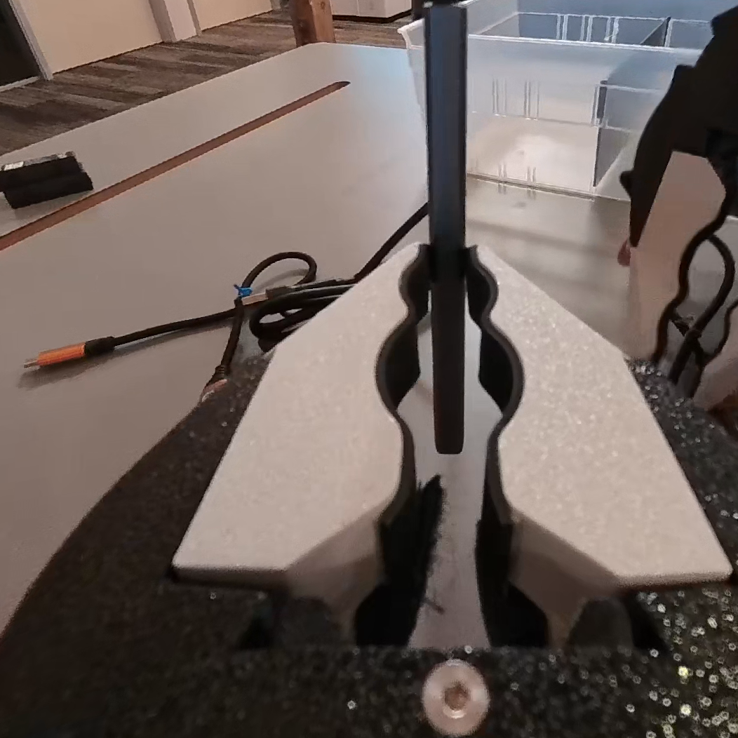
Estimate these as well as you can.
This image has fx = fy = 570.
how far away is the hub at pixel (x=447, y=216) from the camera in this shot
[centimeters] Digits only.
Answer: 13.2
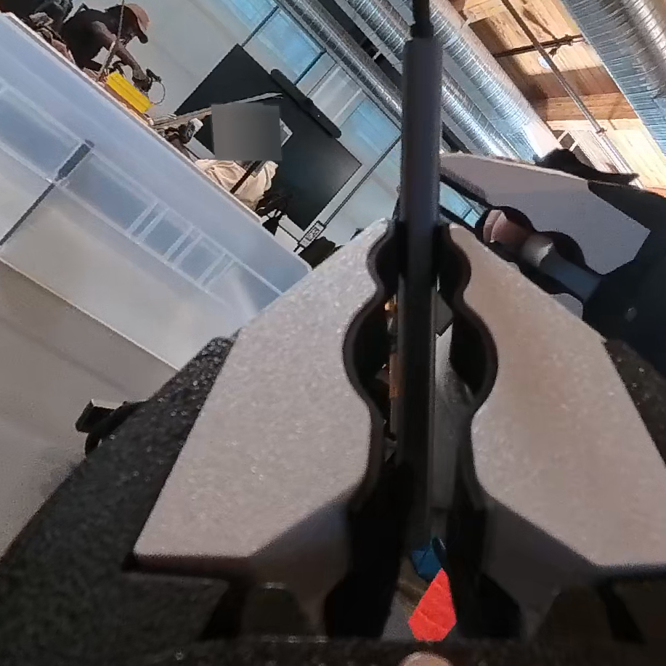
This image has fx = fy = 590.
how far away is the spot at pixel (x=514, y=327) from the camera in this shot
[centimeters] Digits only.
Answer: 9.4
